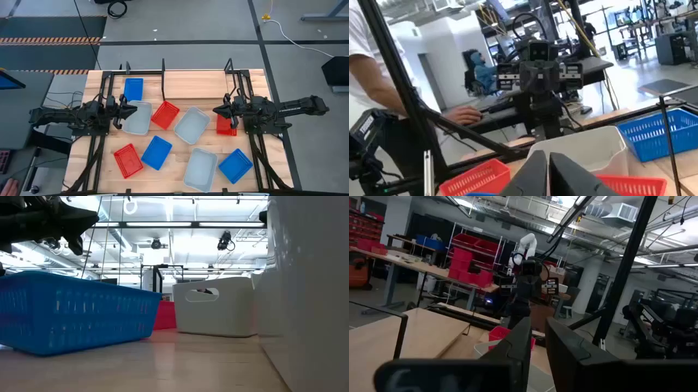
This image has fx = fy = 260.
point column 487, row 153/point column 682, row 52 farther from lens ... point column 682, row 52
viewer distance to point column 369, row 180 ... 0.78 metres
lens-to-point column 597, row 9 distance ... 4.05 metres
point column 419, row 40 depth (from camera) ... 4.26 metres
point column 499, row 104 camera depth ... 1.22 metres
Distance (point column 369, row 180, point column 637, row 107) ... 0.88 metres
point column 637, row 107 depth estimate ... 0.81 metres
